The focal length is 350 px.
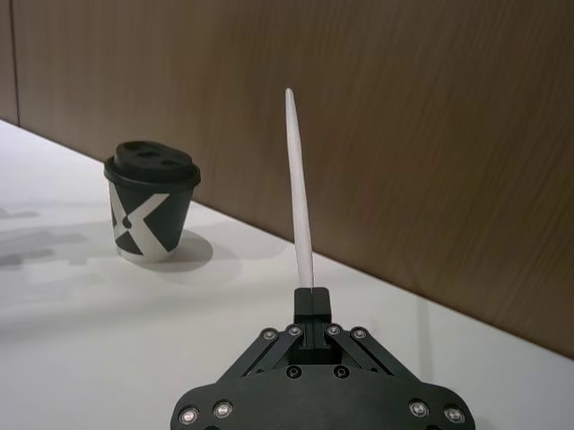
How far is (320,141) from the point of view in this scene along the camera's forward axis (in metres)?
0.426

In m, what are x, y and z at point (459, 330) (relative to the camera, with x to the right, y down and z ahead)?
(0.194, 0.130, 0.396)

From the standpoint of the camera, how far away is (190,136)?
0.496m

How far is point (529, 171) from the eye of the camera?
351mm

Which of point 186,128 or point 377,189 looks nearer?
point 377,189

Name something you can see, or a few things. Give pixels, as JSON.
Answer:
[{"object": "straw", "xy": [300, 198]}]

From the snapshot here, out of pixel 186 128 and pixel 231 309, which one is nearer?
pixel 231 309

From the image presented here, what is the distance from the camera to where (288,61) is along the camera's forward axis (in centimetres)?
41.0

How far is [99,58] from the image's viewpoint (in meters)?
0.514

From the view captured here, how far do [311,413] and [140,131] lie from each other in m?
0.518

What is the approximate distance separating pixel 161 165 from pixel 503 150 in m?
0.338

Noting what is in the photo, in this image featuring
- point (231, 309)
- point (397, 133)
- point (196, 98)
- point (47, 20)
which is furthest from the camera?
point (47, 20)

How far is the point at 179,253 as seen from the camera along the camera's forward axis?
15.67 inches

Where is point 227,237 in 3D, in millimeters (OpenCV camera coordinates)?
(-79, 29, 454)

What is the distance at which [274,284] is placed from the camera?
1.278 feet

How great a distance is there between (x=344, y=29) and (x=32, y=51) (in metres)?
0.510

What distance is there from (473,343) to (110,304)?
1.211 ft

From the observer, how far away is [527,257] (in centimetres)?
37.8
